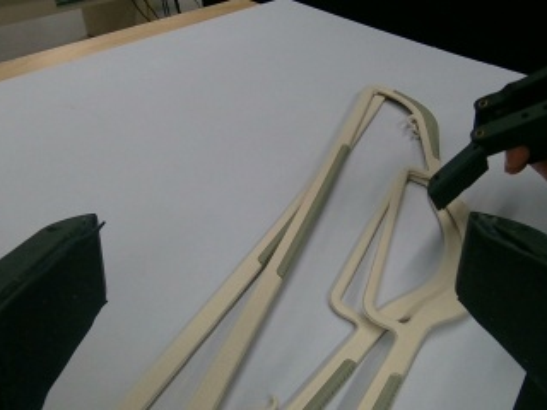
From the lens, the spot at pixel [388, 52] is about 506 mm away.
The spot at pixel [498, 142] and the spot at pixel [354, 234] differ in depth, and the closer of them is the spot at pixel [498, 142].
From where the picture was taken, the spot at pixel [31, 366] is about 61 mm away.
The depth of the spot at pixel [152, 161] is 301 mm.
